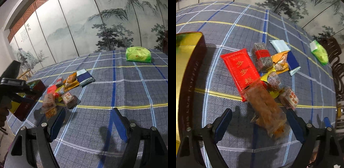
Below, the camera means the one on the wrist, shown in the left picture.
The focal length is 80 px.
Depth estimate for the painted screen located at [87, 32], please. Give it in centimeters. Reply in plain English. The painted screen located at [87, 32] is at a depth of 93.5 centimetres.
How far away does the point at [119, 91] sit from the point where this was shot (centimeters)? Reply in plain English. The distance between the camera and the point at [119, 91] comes out to 21.4 centimetres.
Could you check which is nearer to the camera, the point at [45, 109] or the green tissue pack located at [138, 55]? Reply in plain English. Out of the point at [45, 109] and the green tissue pack located at [138, 55], closest to the camera is the point at [45, 109].
The point at [132, 56] and the point at [117, 149]: which is further from the camera? Reply in plain English. From the camera's viewpoint, the farther of the point at [132, 56] and the point at [117, 149] is the point at [132, 56].
Tell me the distance between the camera and the point at [60, 43]. Give it in centimeters. Reply in plain English. The estimated depth of the point at [60, 43] from the camera is 115.0 centimetres.
How far is the point at [105, 28] from me, looking through this camera (centimeters)? Reply in plain English. From the lens, the point at [105, 28] is about 82.2 centimetres away.
